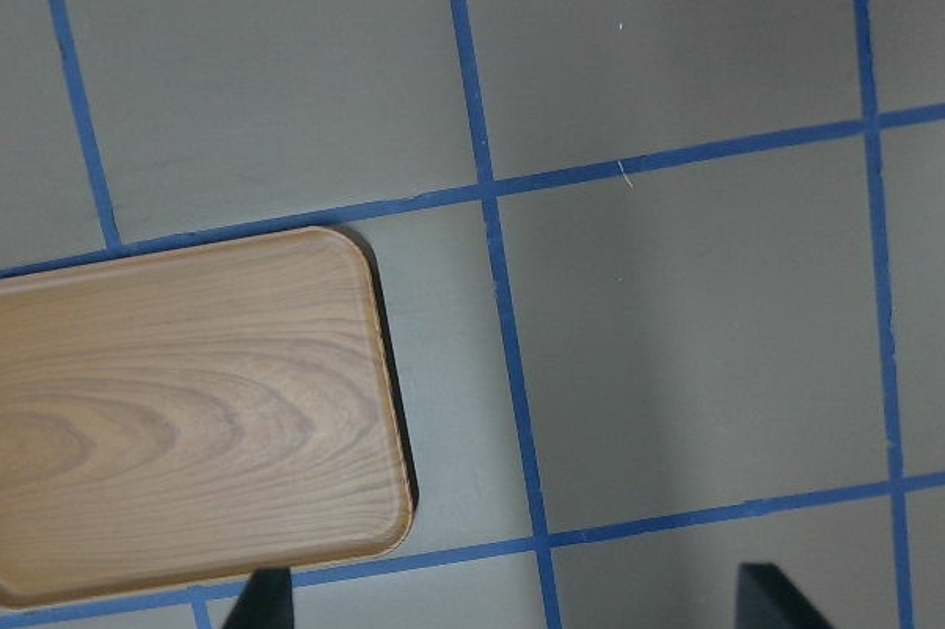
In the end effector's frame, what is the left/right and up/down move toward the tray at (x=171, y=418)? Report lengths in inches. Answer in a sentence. Move the gripper 7.8 inches to the left and 1.6 inches down.
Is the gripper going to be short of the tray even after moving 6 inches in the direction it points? yep
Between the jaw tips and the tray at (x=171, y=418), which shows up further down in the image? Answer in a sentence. In the image, the jaw tips appear further down.
